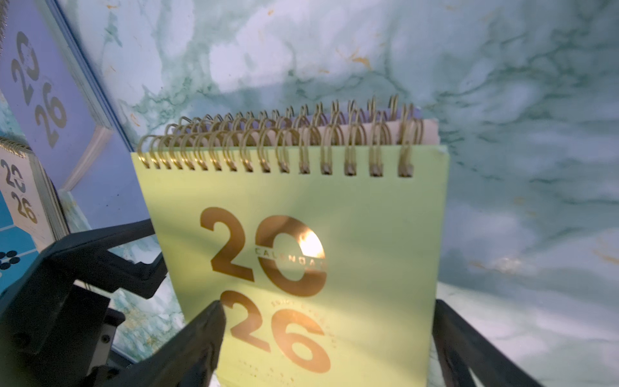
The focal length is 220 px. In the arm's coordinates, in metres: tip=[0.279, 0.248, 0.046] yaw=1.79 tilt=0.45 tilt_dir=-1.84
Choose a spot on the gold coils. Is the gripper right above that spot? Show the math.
Gold coils: pixel (278, 147)
Going straight down, the gripper lands at: (322, 312)
Offset right in the image: about -0.018 m
Offset up in the image: about 0.066 m
Image right, in the arm's axes = (cos(yaw), sin(yaw)) = (cos(1.79), sin(1.79)) = (-0.217, 0.976)
Image up, in the arm's axes = (-sin(yaw), cos(yaw)) = (-0.976, -0.217)
Move = offset right * image right + offset up * image up = -0.018 * (-0.217, 0.976) + 0.066 * (-0.976, -0.217) = (-0.061, -0.032) m
New position = tip + move = (0.279, 0.248) + (-0.061, -0.032) = (0.218, 0.216) m
Length of the move = sqrt((-0.061)^2 + (-0.032)^2) = 0.069 m
Lined up (within 0.02 m)? 0.069 >= 0.02, so no
